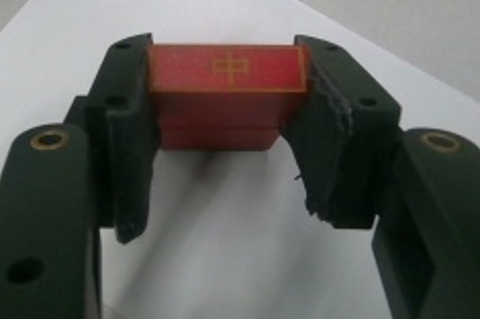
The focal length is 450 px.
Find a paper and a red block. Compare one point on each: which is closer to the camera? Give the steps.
Paper: pixel (240, 262), depth ≈ 11.7 cm
Red block: pixel (225, 95), depth ≈ 8.1 cm
Depths: 8.1 < 11.7
Answer: red block
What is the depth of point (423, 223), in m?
0.06
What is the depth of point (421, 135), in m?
0.07
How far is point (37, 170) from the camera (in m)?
0.07
